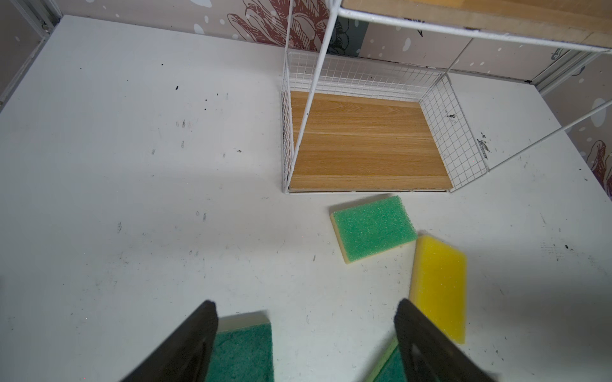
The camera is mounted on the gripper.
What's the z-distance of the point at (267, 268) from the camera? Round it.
28cm
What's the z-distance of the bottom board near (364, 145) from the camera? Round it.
38cm
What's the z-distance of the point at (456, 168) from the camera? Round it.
42cm
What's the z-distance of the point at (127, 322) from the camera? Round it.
23cm
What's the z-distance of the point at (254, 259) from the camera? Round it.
28cm
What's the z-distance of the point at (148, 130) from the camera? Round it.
33cm
